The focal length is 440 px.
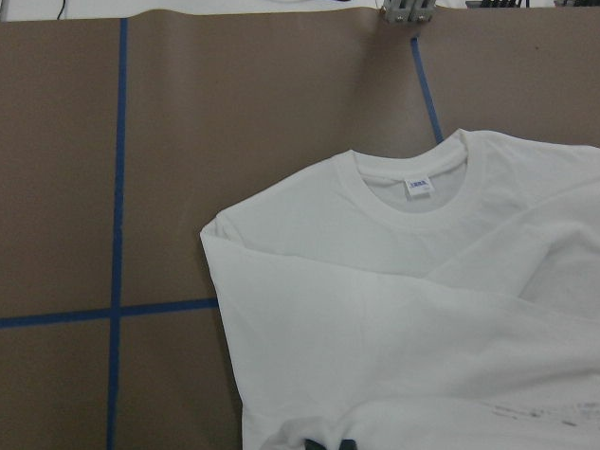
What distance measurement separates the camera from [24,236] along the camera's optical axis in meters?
0.479

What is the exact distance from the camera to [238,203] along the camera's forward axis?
0.511 metres

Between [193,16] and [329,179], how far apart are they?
31.1cm

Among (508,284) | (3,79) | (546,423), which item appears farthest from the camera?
(3,79)

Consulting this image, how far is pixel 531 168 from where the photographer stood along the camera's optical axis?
0.558 meters

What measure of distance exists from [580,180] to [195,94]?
501 mm

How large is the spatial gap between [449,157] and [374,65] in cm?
16.6

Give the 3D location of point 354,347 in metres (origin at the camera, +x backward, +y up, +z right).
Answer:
(-0.446, -0.124, 0.056)

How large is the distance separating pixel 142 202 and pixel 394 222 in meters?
0.290

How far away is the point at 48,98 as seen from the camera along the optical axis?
549 mm

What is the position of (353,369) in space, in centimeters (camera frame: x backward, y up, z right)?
(-43.8, -14.3, 5.3)

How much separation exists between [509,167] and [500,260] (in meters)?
0.134

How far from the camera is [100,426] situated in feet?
1.358

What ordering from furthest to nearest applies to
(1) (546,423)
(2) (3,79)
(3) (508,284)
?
(2) (3,79)
(3) (508,284)
(1) (546,423)

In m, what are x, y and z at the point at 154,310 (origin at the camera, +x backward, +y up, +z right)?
(-0.459, -0.089, -0.151)

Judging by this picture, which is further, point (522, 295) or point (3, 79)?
point (3, 79)

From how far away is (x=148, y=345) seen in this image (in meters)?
0.445

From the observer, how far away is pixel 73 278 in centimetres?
46.6

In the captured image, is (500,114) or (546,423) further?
(500,114)

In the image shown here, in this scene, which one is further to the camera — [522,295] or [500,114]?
[500,114]

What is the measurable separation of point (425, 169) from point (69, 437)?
47.8cm

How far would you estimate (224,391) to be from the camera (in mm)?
433

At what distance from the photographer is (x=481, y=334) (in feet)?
1.507
